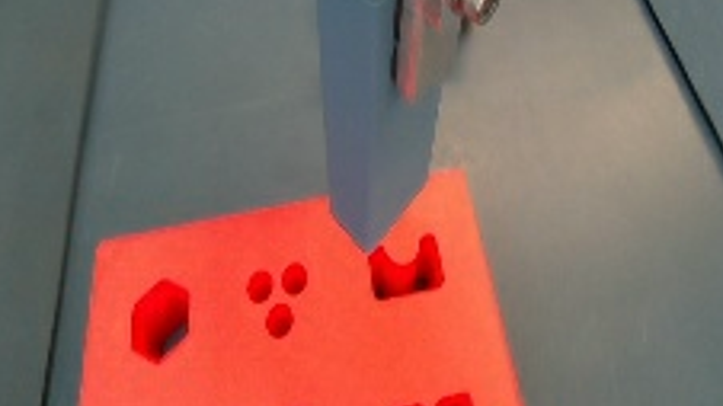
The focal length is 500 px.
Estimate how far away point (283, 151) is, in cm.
39.0
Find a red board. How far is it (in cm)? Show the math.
Pixel: (215, 346)
Opposite edges: (84, 359), (510, 359)
Size in the image = 510 − 84 = 426 px
Actual size ≈ 23.2 cm
Distance from the camera = focal length × actual size ÷ size in the image = 500 × 23.2 ÷ 426 = 27.2 cm
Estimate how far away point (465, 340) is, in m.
0.275
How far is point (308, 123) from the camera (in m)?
0.402
